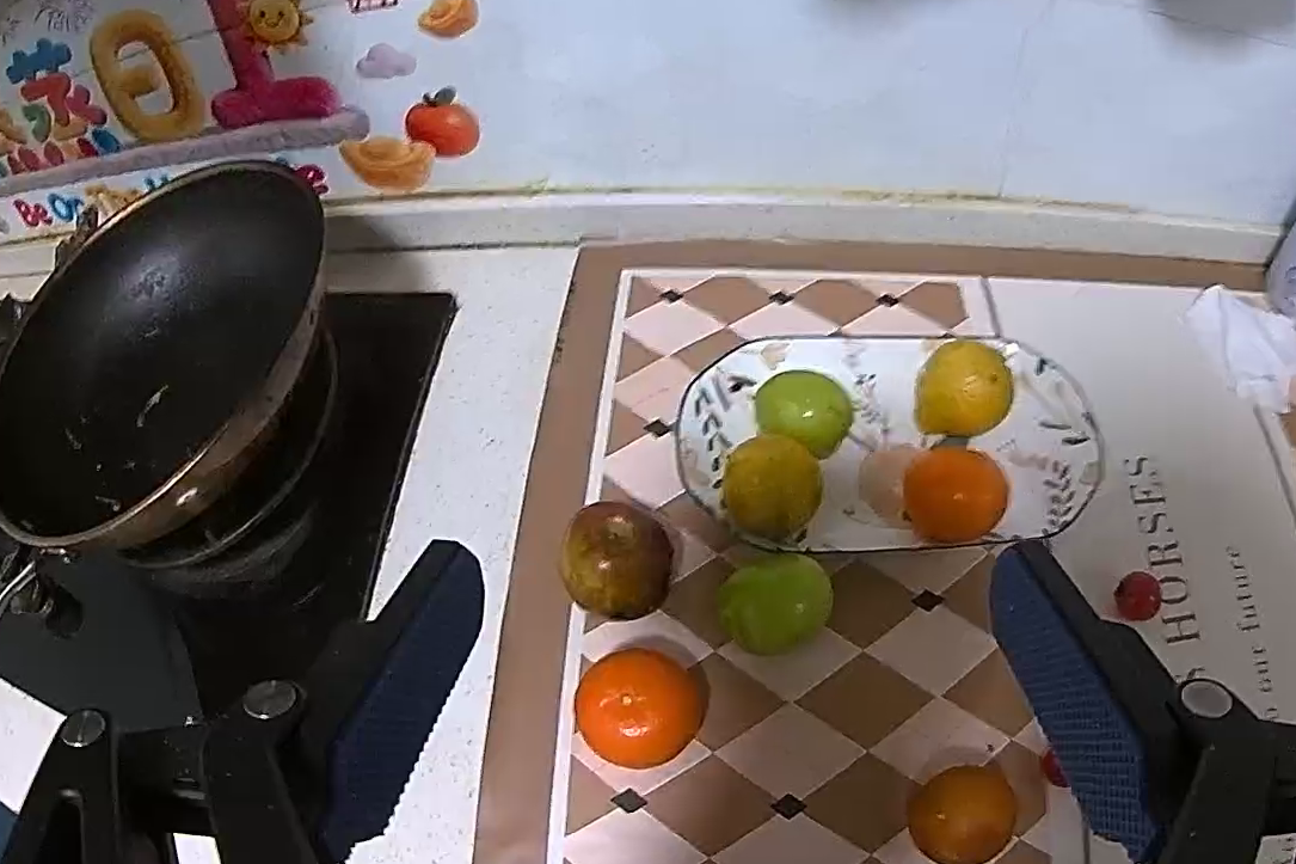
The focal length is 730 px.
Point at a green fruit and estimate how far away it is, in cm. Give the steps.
Pixel: (777, 598)
Edges: (724, 627), (828, 576)
Span in pixels = √((828 - 724)² + (627 - 576)²) = 116 px
Physical span ≈ 6.0 cm
Depth = focal length · physical span / span in pixels = 730 · 6.0 / 116 = 37.8 cm
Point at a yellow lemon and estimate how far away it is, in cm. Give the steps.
Pixel: (963, 392)
Edges: (915, 388), (1013, 388)
Span in pixels = 1013 - 915 = 98 px
Physical span ≈ 6.2 cm
Depth = focal length · physical span / span in pixels = 730 · 6.2 / 98 = 46.2 cm
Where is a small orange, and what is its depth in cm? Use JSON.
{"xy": [638, 700], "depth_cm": 32.3}
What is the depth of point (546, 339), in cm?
52.7
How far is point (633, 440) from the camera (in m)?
0.47
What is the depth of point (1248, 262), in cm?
58.9
